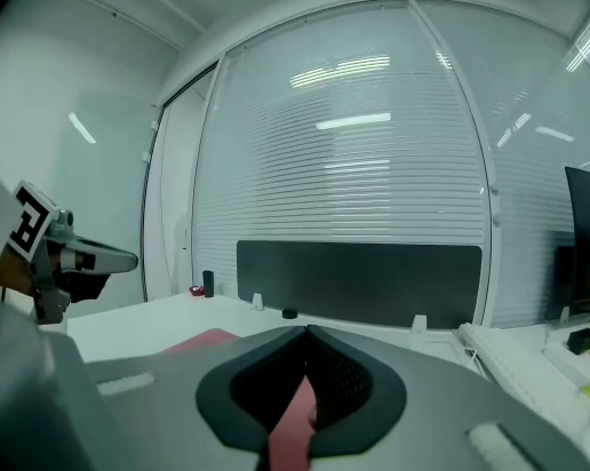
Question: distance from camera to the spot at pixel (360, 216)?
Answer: About 49.8cm.

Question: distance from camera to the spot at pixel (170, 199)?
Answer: About 185.7cm.

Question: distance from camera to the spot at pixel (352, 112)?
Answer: About 51.4cm.

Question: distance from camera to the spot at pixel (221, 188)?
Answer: About 78.1cm.

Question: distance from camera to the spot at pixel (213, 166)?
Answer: About 82.0cm.

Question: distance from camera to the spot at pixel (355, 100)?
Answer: About 51.0cm.

